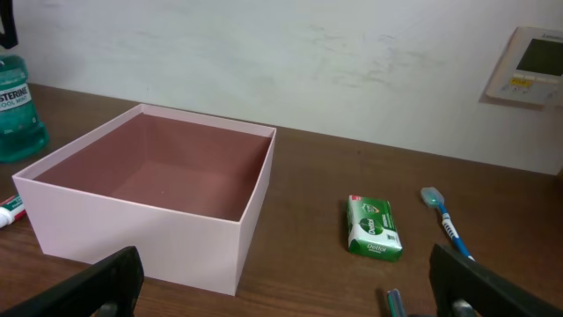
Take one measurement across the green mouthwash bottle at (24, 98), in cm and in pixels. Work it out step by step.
Real size ≈ 13.2 cm
Edge pixels: (24, 62), (24, 157)
Size in pixels = 157 - 62 = 95 px
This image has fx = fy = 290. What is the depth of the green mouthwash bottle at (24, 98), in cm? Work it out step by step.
Distance = focal length * real size / size in pixels = 290 * 13.2 / 95 = 40.3 cm
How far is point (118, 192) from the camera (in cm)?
36.3
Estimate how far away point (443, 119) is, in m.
0.585
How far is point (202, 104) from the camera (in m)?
0.627
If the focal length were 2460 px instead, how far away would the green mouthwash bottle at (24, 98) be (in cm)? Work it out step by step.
Distance = focal length * real size / size in pixels = 2460 * 13.2 / 95 = 341.8 cm
